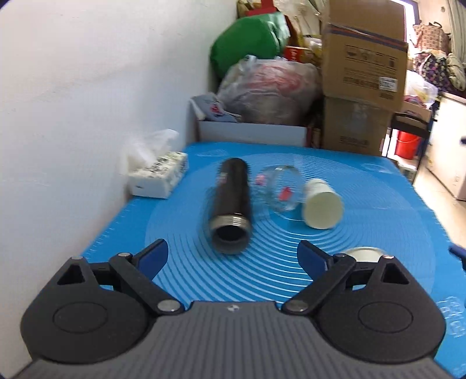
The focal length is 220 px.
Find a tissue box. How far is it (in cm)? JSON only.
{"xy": [156, 180], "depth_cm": 41.1}
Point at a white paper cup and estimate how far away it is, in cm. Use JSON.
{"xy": [322, 205], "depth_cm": 32.7}
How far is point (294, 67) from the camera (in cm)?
67.8
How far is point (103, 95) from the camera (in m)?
0.33
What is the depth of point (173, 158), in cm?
47.7
